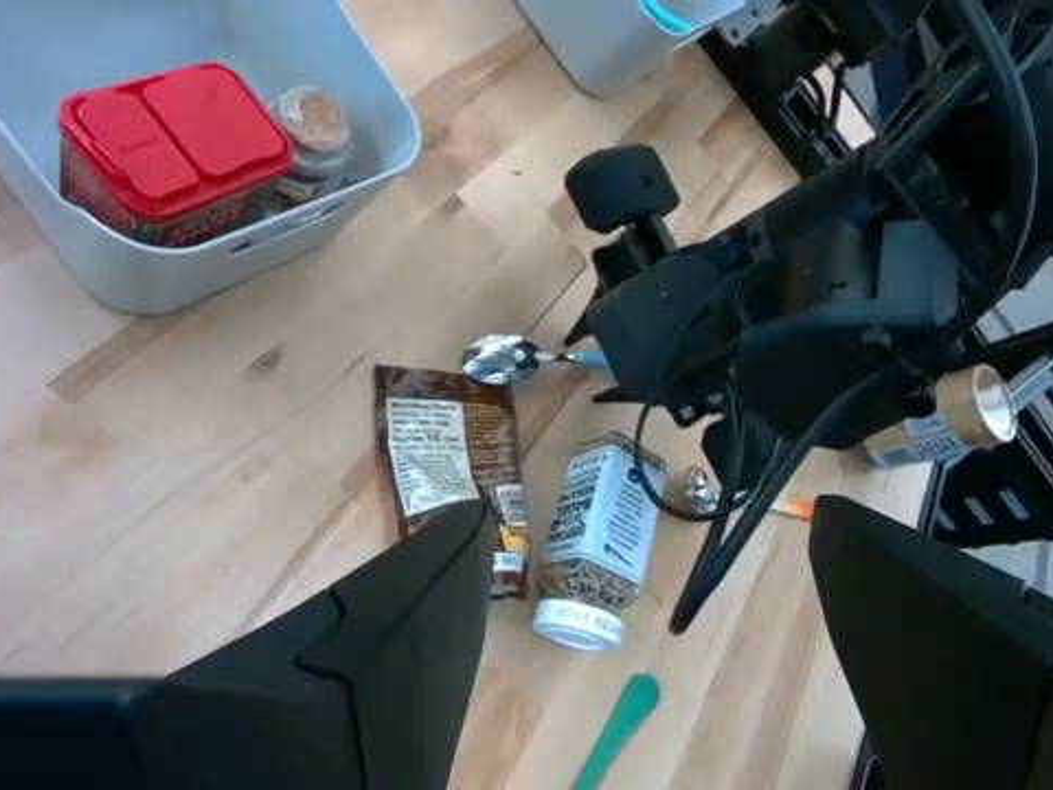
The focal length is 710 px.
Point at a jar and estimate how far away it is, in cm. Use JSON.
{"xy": [597, 549], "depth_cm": 35.3}
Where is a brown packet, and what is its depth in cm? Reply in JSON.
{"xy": [446, 418], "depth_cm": 36.7}
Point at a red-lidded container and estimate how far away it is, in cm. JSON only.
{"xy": [178, 150], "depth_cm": 24.4}
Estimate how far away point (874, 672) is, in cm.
8.8
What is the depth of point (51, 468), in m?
0.267
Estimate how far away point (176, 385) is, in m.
0.300
